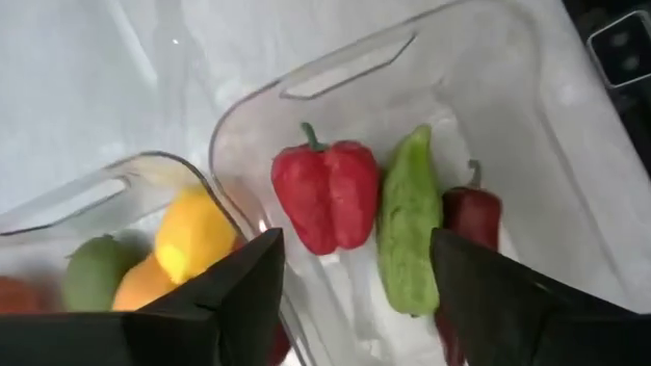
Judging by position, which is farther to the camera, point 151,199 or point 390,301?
point 151,199

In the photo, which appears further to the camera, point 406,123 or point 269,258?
point 406,123

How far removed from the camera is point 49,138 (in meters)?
0.280

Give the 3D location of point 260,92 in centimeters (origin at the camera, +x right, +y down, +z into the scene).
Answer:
(-5.2, -7.3, 27.1)

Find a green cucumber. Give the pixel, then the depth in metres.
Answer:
(408,235), 0.209 metres

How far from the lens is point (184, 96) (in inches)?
10.80

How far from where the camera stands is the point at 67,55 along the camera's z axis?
0.280 metres

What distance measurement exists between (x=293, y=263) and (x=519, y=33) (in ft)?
0.833

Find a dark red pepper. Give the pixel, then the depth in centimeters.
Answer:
(469, 220), 20.6 centimeters

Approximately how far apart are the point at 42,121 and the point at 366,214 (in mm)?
282

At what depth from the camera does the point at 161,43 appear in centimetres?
27.6

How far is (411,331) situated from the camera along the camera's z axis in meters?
0.266

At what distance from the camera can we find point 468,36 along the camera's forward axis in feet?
0.864

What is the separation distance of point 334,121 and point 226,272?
0.684ft

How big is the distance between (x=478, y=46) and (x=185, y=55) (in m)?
0.235

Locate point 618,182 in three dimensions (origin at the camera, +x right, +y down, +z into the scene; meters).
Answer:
(0.229, 0.000, 0.260)

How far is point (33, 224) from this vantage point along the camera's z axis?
0.281m

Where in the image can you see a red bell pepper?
(326, 193)

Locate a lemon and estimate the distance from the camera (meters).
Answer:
(193, 235), 0.216 meters

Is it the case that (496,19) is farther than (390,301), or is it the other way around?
(496,19)

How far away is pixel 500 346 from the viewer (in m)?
0.070
